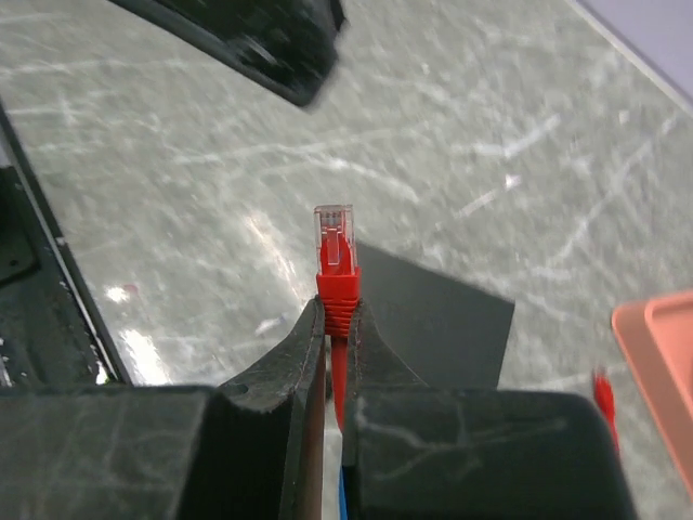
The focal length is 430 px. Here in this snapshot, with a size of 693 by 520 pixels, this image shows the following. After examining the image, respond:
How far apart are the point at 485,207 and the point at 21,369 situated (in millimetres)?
443

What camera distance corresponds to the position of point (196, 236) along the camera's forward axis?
400 millimetres

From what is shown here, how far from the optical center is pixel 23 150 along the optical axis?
1.362ft

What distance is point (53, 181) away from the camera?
406mm

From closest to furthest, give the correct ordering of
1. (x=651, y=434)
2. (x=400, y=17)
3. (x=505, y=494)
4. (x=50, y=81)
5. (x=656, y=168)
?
(x=505, y=494), (x=651, y=434), (x=50, y=81), (x=656, y=168), (x=400, y=17)

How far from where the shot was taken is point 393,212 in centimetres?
43.4

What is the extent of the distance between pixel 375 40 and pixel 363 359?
52.5cm

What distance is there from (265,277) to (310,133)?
17.1cm

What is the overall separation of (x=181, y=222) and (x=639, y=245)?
474 mm

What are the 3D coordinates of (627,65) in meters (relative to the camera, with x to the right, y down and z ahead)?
(0.366, -0.258, 0.565)

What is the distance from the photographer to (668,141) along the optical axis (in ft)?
1.702

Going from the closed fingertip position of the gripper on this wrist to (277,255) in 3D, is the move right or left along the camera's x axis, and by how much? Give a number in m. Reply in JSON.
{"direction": "left", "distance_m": 0.067}

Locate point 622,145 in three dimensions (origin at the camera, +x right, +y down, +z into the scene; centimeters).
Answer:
(32.2, -13.5, 50.7)

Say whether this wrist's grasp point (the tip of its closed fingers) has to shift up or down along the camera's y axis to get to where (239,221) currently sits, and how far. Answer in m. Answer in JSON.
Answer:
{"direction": "up", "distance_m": 0.053}

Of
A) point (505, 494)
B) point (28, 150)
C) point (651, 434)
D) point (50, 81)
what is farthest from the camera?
point (50, 81)

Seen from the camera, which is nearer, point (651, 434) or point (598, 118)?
point (651, 434)

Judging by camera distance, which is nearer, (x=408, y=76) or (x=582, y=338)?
(x=582, y=338)

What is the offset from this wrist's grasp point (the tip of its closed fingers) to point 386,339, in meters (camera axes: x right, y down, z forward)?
(0.032, 0.050, 0.207)

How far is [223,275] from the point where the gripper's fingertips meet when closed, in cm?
26.5

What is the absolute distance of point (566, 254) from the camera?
1.438 feet

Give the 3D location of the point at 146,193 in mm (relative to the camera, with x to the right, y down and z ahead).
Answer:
(-202, -63, 412)

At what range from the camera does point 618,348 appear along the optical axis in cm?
40.4

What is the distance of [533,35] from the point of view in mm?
567

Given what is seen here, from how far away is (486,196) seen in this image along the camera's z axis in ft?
1.492

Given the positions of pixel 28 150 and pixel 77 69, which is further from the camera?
pixel 77 69

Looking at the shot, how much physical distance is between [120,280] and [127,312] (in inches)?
1.24

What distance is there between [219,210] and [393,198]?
17.4 centimetres
